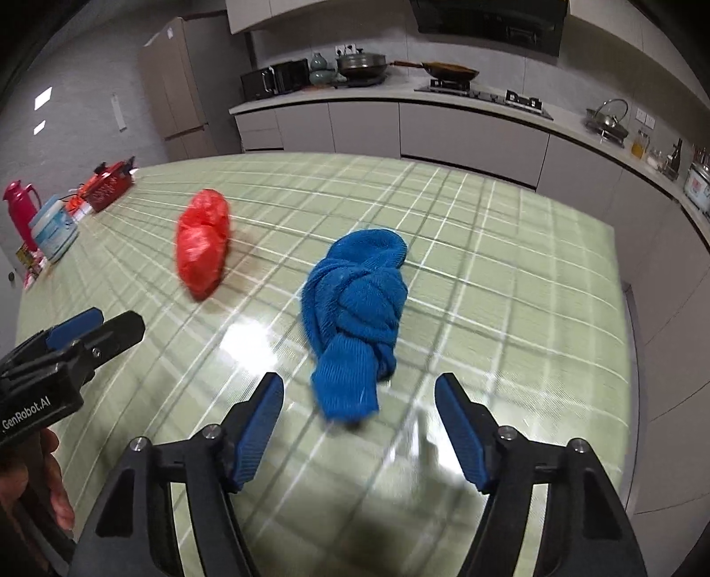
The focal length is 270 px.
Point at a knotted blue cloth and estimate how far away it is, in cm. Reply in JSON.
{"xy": [355, 306], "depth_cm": 13.6}
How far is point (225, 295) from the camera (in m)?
0.199
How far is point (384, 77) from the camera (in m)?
1.273
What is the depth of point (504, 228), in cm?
21.8
